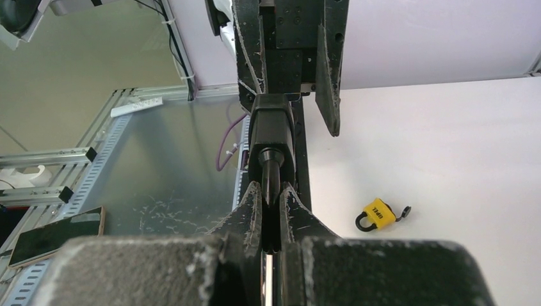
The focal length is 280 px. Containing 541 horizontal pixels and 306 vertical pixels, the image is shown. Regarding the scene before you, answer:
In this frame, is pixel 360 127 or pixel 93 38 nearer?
pixel 360 127

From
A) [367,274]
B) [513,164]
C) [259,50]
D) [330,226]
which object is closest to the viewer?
[367,274]

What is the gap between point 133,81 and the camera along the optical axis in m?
0.984

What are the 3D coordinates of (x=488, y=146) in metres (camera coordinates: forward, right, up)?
(0.584, 0.472, 0.015)

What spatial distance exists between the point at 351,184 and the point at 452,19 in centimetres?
53.4

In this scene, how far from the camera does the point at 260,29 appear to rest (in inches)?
8.51

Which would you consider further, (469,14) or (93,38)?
(93,38)

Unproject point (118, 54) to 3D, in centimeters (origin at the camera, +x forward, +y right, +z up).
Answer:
(113.5, -63.0, 40.6)

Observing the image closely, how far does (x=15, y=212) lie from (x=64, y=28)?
115.0cm

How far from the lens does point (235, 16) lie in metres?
0.214

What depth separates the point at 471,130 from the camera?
0.620 m

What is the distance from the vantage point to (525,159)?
55.0 centimetres

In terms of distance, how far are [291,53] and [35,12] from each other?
0.445 m

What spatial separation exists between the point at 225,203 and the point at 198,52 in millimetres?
457

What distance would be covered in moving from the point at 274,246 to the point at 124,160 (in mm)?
671

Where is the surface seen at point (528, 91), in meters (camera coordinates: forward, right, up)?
(0.689, 0.658, 0.156)

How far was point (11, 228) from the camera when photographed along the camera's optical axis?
581 mm

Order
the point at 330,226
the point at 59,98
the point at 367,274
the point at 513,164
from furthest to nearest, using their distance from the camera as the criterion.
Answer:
the point at 59,98
the point at 513,164
the point at 330,226
the point at 367,274

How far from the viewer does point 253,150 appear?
0.136m

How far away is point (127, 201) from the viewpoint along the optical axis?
587mm

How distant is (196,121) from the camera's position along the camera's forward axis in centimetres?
74.8

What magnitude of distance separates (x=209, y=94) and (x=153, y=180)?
32.8 cm

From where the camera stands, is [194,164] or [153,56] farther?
[153,56]
